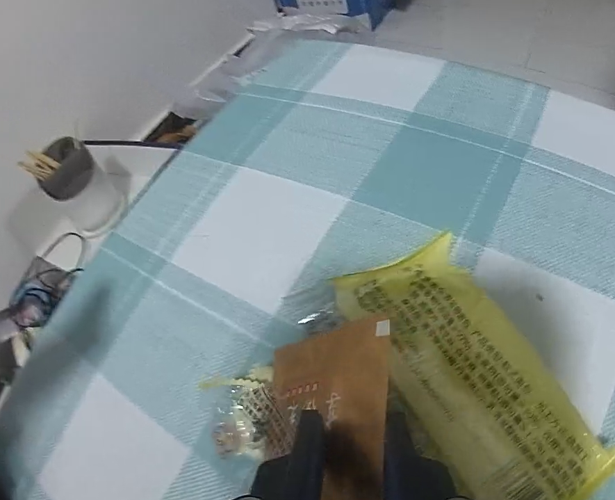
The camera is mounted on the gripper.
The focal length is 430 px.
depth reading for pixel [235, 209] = 23 centimeters
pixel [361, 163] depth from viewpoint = 23 centimeters
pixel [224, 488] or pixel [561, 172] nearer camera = pixel [224, 488]
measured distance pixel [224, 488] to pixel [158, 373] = 7 centimeters
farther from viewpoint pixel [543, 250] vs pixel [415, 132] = pixel [415, 132]
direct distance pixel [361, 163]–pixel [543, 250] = 10 centimeters
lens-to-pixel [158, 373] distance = 19 centimeters
